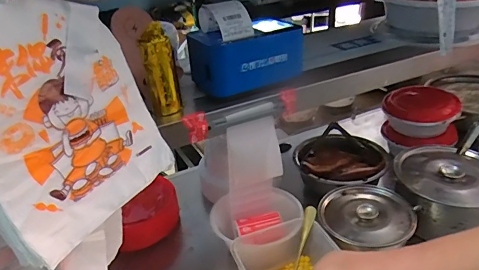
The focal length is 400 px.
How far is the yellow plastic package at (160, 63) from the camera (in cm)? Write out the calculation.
Edges: (152, 21), (170, 115)
Actual span: about 14.1 cm
Apparent span = sqrt((170 - 152)^2 + (115 - 21)^2) = 96 px
Depth = focal length * actual span / apparent span = 400 * 14.1 / 96 = 58.8 cm
